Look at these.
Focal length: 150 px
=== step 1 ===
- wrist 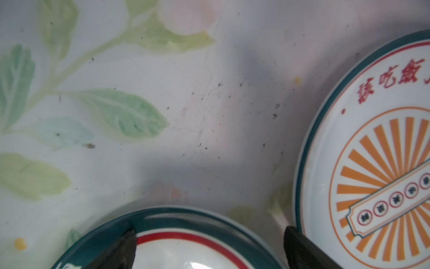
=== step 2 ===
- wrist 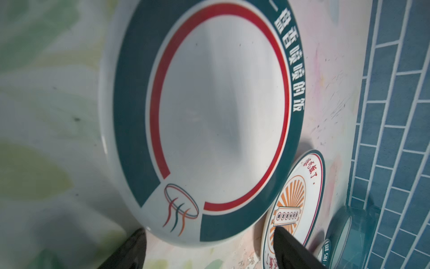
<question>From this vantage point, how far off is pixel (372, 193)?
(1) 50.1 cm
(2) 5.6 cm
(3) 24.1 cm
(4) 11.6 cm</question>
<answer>1</answer>
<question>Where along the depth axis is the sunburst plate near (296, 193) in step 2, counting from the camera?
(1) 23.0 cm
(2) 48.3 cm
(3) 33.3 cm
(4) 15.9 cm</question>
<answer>1</answer>
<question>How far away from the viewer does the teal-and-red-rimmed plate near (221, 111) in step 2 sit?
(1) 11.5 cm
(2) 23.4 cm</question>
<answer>1</answer>
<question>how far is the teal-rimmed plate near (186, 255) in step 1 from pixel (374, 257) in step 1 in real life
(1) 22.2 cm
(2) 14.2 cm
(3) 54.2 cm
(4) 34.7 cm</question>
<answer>2</answer>
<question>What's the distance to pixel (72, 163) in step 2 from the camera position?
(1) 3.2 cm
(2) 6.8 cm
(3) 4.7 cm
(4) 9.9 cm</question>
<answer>2</answer>
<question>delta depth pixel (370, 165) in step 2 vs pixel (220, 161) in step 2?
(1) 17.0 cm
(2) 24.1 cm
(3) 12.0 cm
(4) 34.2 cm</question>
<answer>4</answer>
